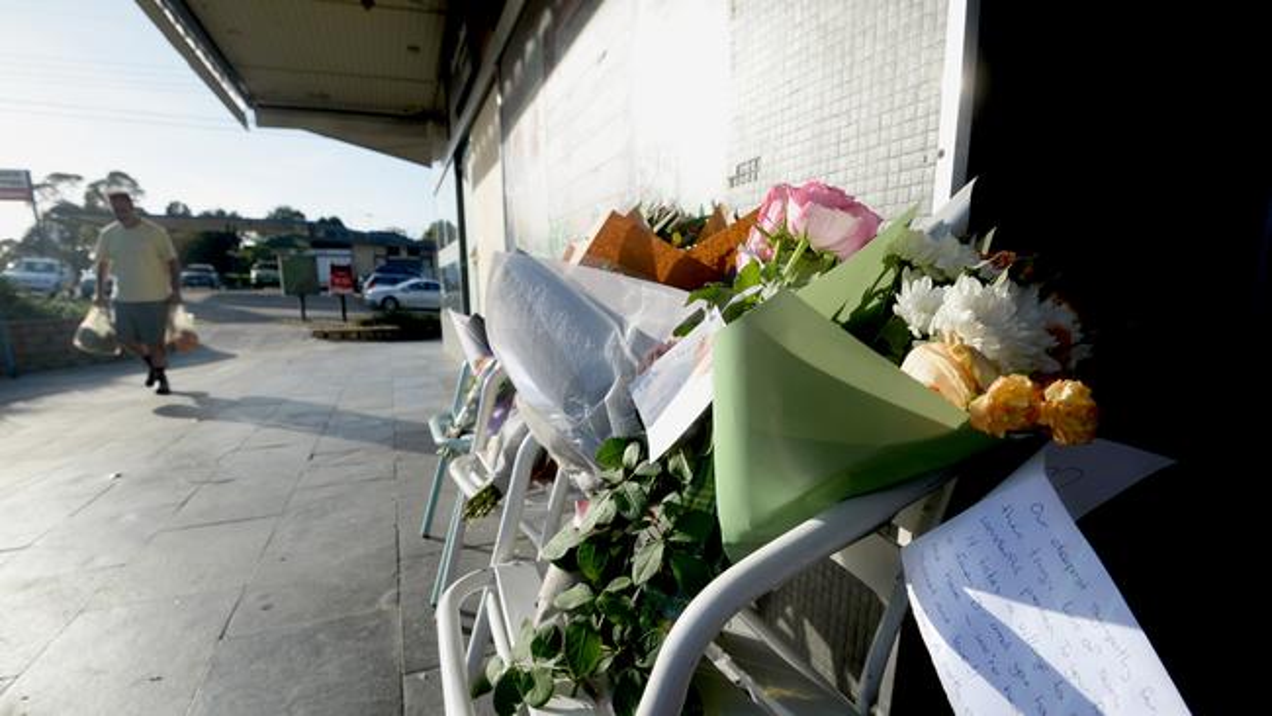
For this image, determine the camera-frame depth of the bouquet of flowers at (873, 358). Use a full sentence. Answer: Seen from the camera, the bouquet of flowers at (873, 358) lies at a depth of 517 mm.
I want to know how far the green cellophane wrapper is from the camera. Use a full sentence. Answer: Measured from the camera, the green cellophane wrapper is 526 mm away.
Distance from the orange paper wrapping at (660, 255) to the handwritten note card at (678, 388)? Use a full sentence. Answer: As the crow flies, the handwritten note card at (678, 388) to the orange paper wrapping at (660, 255) is 301 mm.
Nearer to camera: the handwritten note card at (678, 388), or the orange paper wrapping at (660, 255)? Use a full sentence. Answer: When the handwritten note card at (678, 388) and the orange paper wrapping at (660, 255) are compared by distance to the camera, the closer is the handwritten note card.
